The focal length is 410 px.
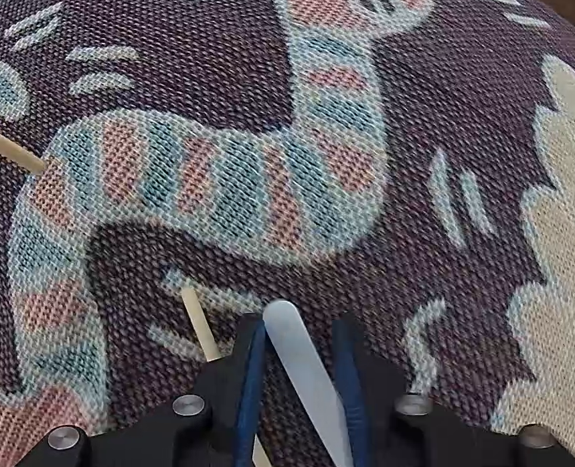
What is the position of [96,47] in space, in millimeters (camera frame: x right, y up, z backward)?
(-81, 77, -147)

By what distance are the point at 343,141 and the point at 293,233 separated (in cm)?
3.8

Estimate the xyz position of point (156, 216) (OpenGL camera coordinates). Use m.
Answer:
(-0.044, 0.006, -0.132)

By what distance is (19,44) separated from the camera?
0.483ft

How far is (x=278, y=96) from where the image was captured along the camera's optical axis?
145 millimetres

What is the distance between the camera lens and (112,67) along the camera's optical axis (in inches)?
5.73

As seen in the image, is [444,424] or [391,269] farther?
[391,269]

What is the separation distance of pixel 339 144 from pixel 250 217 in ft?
0.14

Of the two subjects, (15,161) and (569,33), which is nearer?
(15,161)

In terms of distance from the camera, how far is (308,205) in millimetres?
135

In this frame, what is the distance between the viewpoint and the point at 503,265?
5.29 inches

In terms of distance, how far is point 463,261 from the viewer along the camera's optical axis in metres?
0.13

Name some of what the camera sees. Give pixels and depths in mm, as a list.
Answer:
- woven cloth (223, 85): 145 mm
- thin wooden chopstick (203, 326): 124 mm
- flat white utensil handle (310, 366): 122 mm

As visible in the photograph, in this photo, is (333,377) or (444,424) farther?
(333,377)

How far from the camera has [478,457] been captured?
0.202ft

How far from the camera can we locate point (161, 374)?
12.0 centimetres

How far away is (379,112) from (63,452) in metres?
0.14

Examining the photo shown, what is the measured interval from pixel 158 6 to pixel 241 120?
72 millimetres
